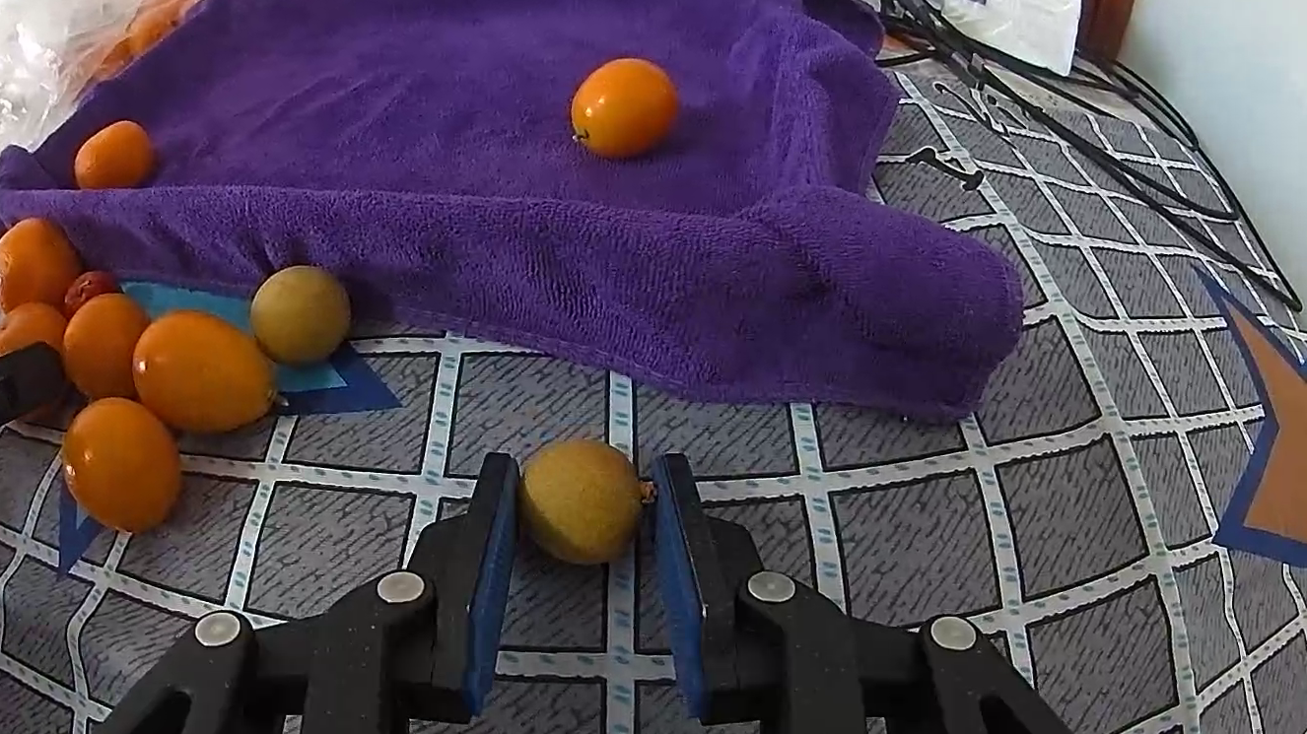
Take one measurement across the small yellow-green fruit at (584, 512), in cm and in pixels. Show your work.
Real span ≈ 2.4 cm
Endpoints: (584, 438), (584, 565)
Apparent span = 565 − 438 = 127 px
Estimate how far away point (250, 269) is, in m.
0.157
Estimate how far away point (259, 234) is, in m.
0.146
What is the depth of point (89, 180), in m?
0.189
